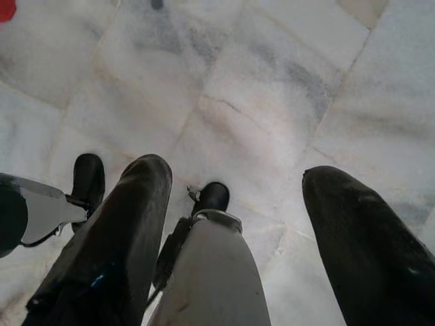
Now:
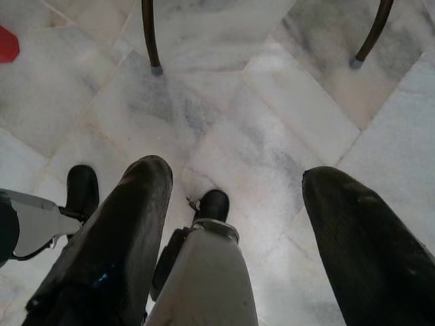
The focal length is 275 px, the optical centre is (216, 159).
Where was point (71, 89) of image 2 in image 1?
[75, 37]
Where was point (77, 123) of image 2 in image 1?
[86, 70]
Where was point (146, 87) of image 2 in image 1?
[149, 23]
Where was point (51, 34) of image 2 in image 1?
out of view
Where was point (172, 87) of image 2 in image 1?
[174, 19]
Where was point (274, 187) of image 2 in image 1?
[292, 101]
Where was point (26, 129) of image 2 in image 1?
[37, 84]
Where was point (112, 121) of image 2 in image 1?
[121, 62]
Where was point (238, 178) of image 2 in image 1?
[255, 97]
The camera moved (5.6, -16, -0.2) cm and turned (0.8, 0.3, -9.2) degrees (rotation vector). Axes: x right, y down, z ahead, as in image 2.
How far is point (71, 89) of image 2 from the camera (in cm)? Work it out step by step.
Match in image 1: (75, 37)
Lens distortion: small
Corrected for the turn = (75, 37) rotated by (-0.8, -0.3, 9.2) degrees = (95, 20)
Shift in y = 20 - 89 = -69 px
Pixels from centre = 20 - 159 = -139 px
Depth = (focal length * move down - pixels from centre * move ahead) / shift = (275 * (-16) - (-139) * (-0.2)) / (-69) = (-4400 - 27.8) / (-69) = -4427.8 / (-69) = 64.2 cm
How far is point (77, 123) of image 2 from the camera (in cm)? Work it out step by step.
Match in image 1: (86, 70)
Lens distortion: small
Corrected for the turn = (86, 70) rotated by (-0.8, -0.3, 9.2) degrees = (100, 54)
Shift in y = 54 - 123 = -69 px
Pixels from centre = 54 - 159 = -105 px
Depth = (focal length * move down - pixels from centre * move ahead) / shift = (275 * (-16) - (-105) * (-0.2)) / (-69) = (-4400 - 21) / (-69) = -4421 / (-69) = 64.1 cm
